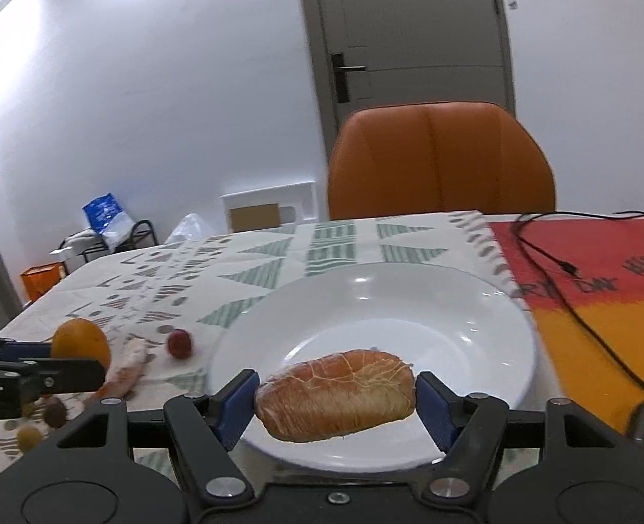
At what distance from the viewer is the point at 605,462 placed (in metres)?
0.05

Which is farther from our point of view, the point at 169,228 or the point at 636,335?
the point at 169,228

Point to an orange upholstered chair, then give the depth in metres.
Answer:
(440, 163), 0.766 metres

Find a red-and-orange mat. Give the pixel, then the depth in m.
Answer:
[609, 276], 0.314 m

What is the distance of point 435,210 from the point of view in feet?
2.55

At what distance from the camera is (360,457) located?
0.537ft

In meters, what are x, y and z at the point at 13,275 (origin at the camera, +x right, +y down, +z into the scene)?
(-2.316, 0.056, 2.154)

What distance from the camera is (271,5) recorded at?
143.4 cm

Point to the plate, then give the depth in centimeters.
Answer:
(481, 317), 24.5 centimeters

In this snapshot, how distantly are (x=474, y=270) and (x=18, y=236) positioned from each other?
9.588 feet

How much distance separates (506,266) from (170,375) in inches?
11.97

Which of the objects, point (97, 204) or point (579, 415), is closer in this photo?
point (579, 415)

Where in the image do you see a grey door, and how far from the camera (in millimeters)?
[410,30], 1410 millimeters

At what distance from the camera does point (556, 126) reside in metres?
1.11

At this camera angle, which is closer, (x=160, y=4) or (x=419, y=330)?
(x=419, y=330)

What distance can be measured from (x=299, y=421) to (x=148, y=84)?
1996 mm

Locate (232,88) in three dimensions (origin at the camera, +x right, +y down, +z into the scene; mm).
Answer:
(-421, -808, 1617)

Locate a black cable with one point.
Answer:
[592, 333]

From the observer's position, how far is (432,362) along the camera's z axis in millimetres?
242

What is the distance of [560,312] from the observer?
0.28 metres

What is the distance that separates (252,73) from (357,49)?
485mm

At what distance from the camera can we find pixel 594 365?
0.703ft
